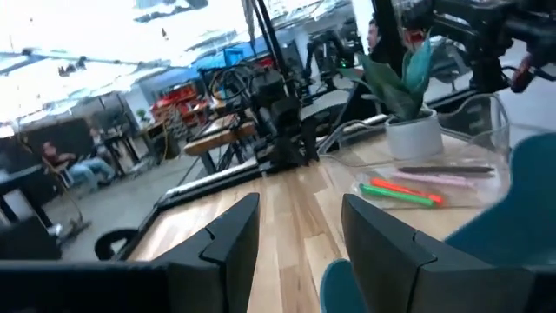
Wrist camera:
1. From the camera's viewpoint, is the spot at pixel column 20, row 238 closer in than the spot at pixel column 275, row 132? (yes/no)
no
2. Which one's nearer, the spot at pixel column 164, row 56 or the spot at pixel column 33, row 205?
spot at pixel column 33, row 205
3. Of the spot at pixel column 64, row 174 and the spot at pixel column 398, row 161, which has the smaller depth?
spot at pixel column 398, row 161
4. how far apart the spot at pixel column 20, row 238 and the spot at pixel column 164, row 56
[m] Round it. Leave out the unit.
3.3
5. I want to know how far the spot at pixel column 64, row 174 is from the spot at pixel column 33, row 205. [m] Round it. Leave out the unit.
0.9
